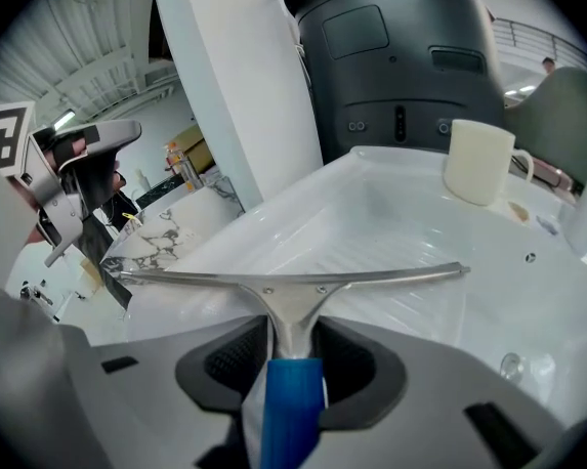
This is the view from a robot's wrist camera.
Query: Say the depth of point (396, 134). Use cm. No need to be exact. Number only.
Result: 31
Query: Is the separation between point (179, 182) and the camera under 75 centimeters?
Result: No
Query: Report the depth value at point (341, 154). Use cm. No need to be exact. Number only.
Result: 44
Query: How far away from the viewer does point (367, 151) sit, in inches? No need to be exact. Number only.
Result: 11
